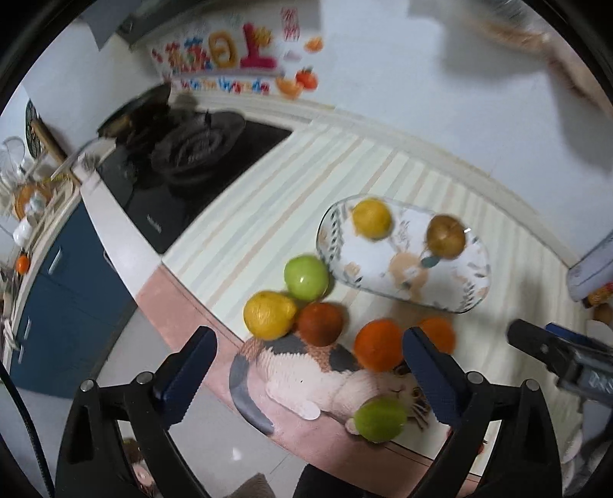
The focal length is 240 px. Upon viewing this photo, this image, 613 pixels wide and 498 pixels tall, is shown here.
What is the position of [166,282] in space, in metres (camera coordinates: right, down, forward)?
(-0.240, 0.038, 0.344)

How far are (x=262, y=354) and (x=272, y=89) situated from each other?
1.983 feet

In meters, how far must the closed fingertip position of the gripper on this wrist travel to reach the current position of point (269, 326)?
0.136

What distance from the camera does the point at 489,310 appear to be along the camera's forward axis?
28.3cm

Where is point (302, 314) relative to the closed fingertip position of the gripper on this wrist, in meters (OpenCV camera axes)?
(-0.007, 0.027, 0.136)

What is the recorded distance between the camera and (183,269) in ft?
1.154

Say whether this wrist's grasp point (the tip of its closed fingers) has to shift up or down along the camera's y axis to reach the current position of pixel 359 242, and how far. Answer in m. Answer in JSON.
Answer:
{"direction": "up", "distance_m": 0.062}

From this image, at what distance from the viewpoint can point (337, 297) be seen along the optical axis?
1.038 ft

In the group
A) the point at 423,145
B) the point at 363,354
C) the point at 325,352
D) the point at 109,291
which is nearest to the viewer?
the point at 363,354

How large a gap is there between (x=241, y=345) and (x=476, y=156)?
521mm

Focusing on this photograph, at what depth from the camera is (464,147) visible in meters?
0.338

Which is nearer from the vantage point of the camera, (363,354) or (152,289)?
(363,354)

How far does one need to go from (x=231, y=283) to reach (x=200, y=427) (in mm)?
1015

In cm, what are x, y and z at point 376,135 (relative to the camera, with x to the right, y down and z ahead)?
(14.7, -27.1, 44.3)

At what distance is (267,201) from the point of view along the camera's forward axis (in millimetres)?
399

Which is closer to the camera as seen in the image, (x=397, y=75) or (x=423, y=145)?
(x=397, y=75)

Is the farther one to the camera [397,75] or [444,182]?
[444,182]

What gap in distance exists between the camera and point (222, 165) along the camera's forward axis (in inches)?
17.74

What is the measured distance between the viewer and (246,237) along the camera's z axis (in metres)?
0.370

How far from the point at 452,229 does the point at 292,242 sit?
237 mm

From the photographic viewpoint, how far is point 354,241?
344 millimetres

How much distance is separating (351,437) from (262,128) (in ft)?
2.071

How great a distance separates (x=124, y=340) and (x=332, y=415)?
1419 mm

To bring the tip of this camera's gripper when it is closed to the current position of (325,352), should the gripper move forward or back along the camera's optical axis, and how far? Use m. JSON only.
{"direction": "forward", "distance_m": 0.154}

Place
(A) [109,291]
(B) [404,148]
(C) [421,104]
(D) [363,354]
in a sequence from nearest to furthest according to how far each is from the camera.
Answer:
(D) [363,354], (C) [421,104], (B) [404,148], (A) [109,291]

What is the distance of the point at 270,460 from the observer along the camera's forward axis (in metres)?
0.771

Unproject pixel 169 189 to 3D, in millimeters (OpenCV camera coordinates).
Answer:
(-307, -156, 438)
